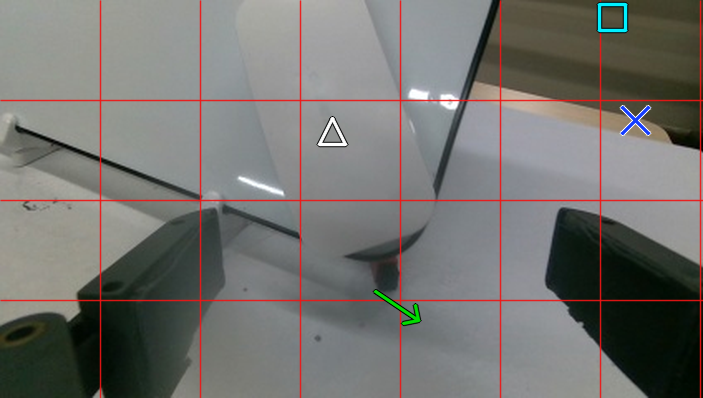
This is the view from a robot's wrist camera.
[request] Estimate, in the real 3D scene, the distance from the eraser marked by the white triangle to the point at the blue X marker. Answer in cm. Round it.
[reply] 43 cm.
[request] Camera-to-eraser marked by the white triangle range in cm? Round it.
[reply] 16 cm.
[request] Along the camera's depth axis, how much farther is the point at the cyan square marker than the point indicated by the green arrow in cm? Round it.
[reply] 102 cm.
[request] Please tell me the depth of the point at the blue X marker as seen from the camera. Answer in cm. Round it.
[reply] 41 cm.
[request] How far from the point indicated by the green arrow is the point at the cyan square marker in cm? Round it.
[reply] 149 cm.
